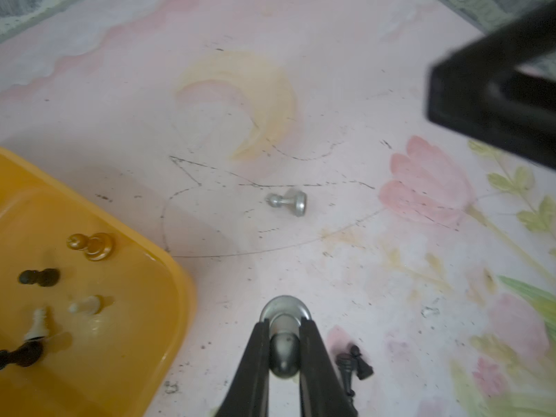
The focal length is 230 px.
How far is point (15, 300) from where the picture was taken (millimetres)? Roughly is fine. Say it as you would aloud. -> Two hundred twenty-three millimetres
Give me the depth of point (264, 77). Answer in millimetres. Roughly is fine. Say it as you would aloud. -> Three hundred millimetres
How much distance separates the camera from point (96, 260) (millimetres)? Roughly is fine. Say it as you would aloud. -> Two hundred twenty-eight millimetres
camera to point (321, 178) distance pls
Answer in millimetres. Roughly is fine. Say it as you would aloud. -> Two hundred sixty-six millimetres
